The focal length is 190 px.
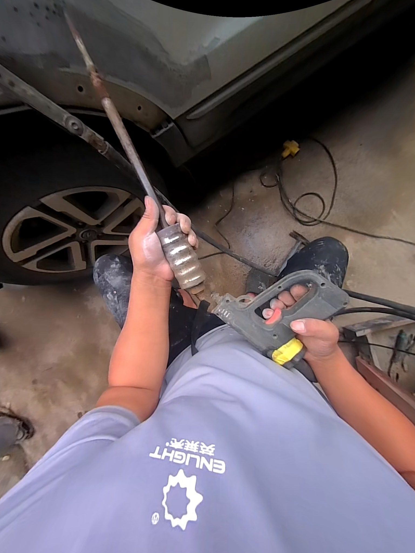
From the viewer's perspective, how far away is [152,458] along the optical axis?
7.07 inches

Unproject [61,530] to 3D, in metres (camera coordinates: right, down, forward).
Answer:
(-0.104, 0.182, 0.135)

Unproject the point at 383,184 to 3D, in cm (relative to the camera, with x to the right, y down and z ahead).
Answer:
(88.9, -46.5, 98.3)

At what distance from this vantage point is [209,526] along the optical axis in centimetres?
14.2

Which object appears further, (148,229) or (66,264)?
(66,264)

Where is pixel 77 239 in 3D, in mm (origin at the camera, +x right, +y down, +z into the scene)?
(-468, -132, 694)

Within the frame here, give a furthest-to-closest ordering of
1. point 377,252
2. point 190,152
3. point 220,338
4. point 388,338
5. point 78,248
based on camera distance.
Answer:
point 377,252, point 388,338, point 78,248, point 190,152, point 220,338

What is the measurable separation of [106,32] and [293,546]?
635mm

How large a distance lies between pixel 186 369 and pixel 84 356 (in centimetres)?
89.3

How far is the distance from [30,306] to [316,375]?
1273 millimetres

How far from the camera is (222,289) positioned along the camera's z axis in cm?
98.2

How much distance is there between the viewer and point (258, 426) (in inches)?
8.73

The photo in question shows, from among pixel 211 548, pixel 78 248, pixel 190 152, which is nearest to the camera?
pixel 211 548

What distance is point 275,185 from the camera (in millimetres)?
1005

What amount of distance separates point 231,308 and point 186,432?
184mm

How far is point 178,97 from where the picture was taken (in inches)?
17.63

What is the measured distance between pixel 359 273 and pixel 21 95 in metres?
1.200

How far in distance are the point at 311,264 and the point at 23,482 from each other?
65.1cm

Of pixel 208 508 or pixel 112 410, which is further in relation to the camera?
pixel 112 410

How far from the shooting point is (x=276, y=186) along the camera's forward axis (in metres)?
1.006

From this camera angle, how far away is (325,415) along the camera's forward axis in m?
0.230

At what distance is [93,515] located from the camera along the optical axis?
0.143 metres

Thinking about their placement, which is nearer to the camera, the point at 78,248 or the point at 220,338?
the point at 220,338
